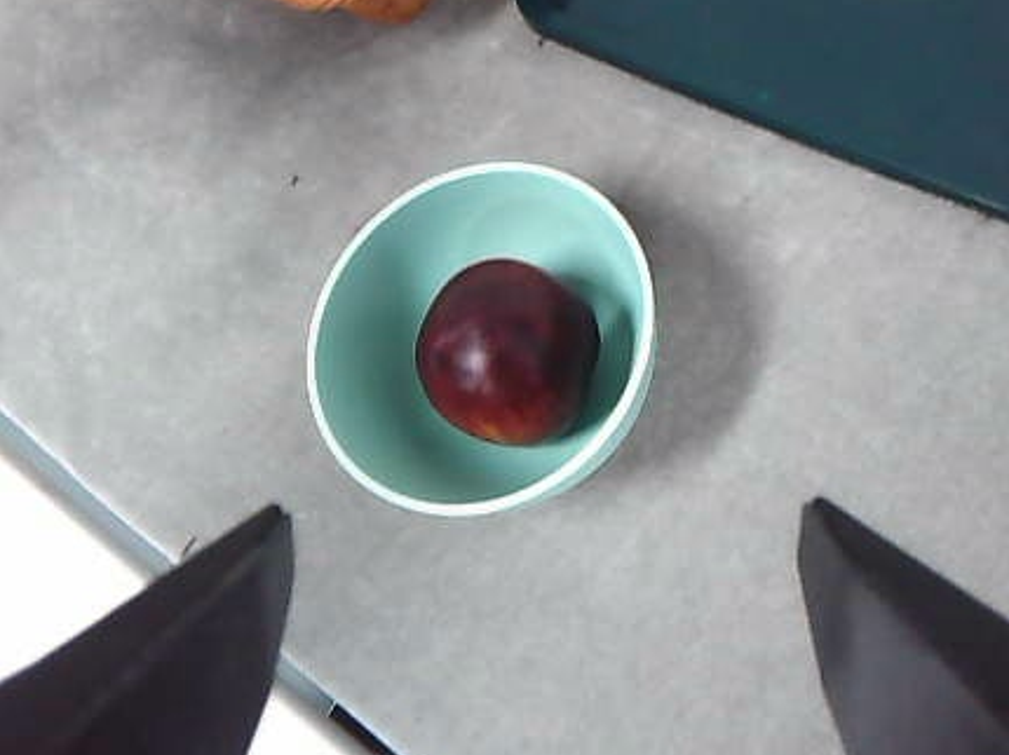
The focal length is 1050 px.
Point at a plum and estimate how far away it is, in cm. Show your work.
Position in the image: (508, 350)
Endpoints: (427, 313), (590, 394)
Apparent span = sqrt((590 - 427)**2 + (394 - 313)**2) = 182 px
Real span ~ 6.1 cm
Depth = focal length * real span / apparent span = 1050 * 6.1 / 182 = 35.2 cm
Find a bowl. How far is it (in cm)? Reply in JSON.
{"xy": [362, 406], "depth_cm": 36.8}
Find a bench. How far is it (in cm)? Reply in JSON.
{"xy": [899, 427], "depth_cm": 33.6}
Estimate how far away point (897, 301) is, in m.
0.35
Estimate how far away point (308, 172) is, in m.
0.46
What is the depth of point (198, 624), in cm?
9.5
